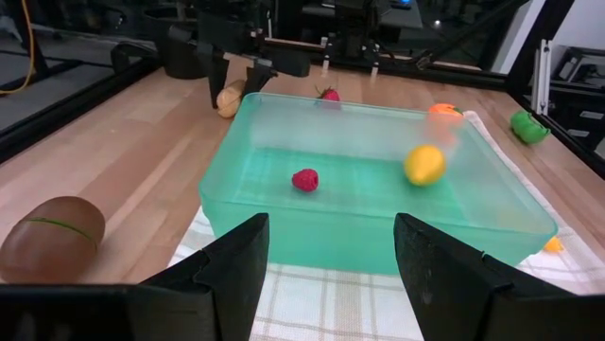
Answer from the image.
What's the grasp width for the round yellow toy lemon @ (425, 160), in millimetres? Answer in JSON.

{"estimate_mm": 44}

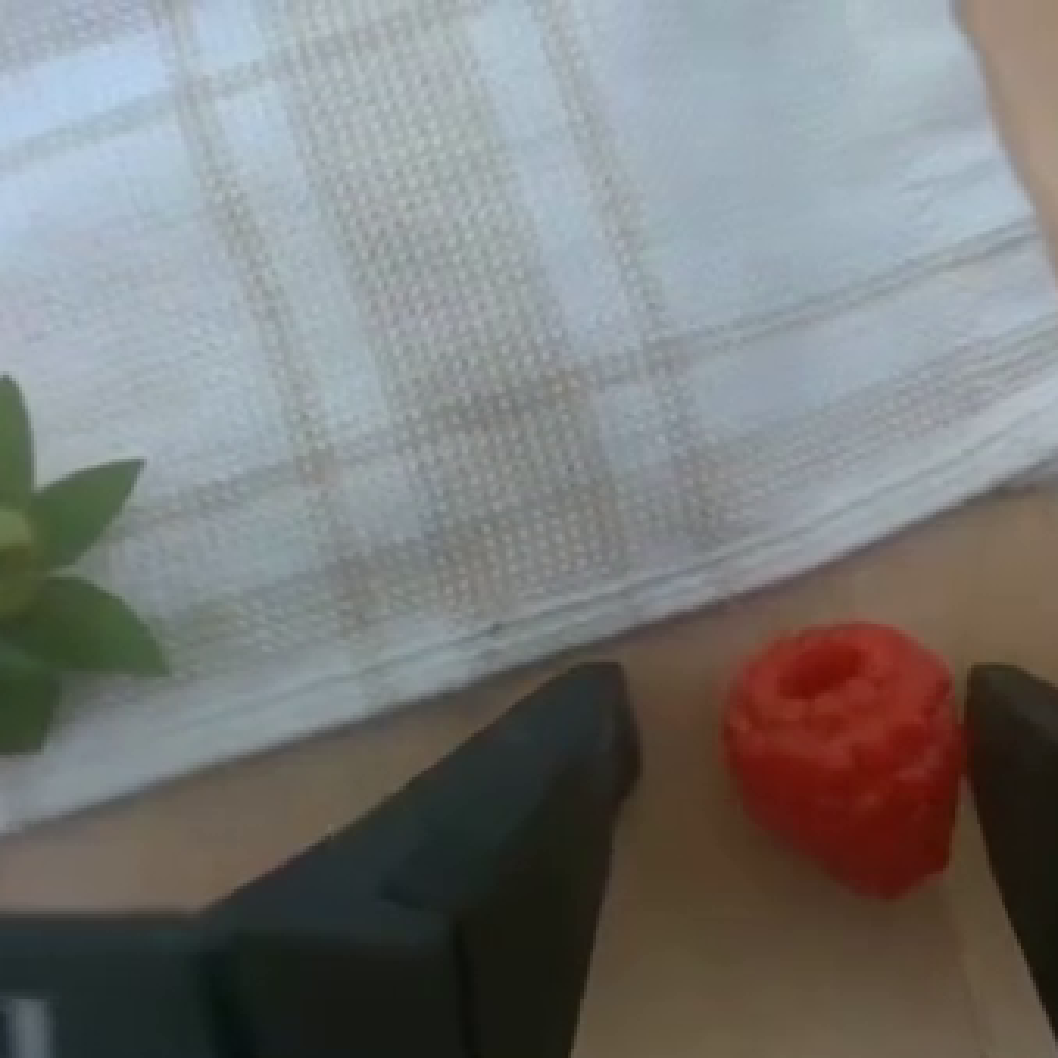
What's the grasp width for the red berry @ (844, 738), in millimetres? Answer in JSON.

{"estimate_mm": 23}

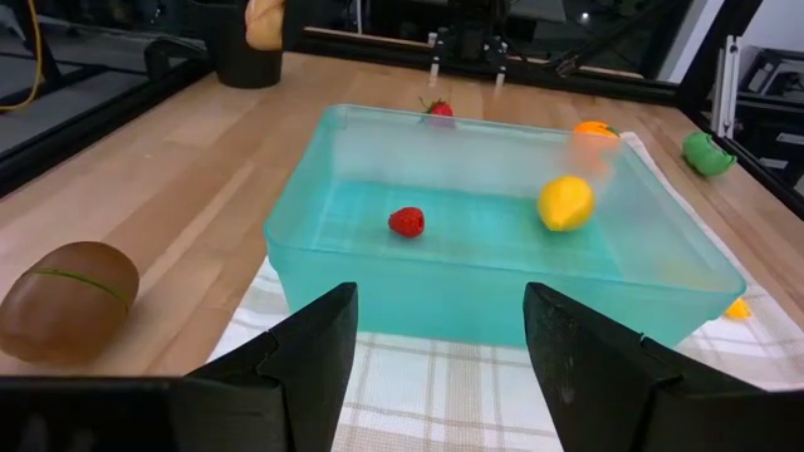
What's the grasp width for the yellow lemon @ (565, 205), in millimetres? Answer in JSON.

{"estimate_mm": 44}

